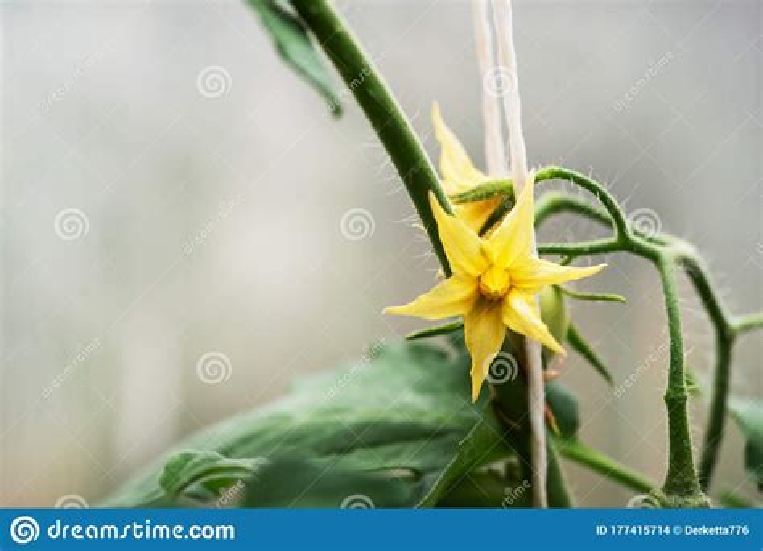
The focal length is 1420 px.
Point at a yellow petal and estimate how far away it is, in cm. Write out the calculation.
Pixel: (483, 340)
Opposite edges: (475, 400), (486, 300)
Size in pixels = √((486 − 475)² + (400 − 300)²) = 101 px
Actual size ≈ 1.2 cm
Depth = focal length × actual size ÷ size in pixels = 1420 × 1.2 ÷ 101 = 16.9 cm
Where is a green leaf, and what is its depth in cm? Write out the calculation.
Pixel: (350, 429)
Opposite edges: (105, 503), (478, 403)
Size in pixels = √((478 − 105)² + (503 − 403)²) = 386 px
Actual size ≈ 5.7 cm
Depth = focal length × actual size ÷ size in pixels = 1420 × 5.7 ÷ 386 = 21.0 cm
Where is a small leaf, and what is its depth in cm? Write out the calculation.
Pixel: (205, 472)
Opposite edges: (160, 479), (266, 463)
Size in pixels = √((266 − 160)² + (479 − 463)²) = 107 px
Actual size ≈ 1.4 cm
Depth = focal length × actual size ÷ size in pixels = 1420 × 1.4 ÷ 107 = 18.6 cm
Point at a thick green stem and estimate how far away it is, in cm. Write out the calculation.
Pixel: (676, 400)
Opposite edges: (667, 255), (683, 503)
Size in pixels = √((683 − 667)² + (503 − 255)²) = 249 px
Actual size ≈ 3.0 cm
Depth = focal length × actual size ÷ size in pixels = 1420 × 3.0 ÷ 249 = 17.1 cm
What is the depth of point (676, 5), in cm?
26.2
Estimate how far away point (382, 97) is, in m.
0.17
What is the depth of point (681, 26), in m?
0.27
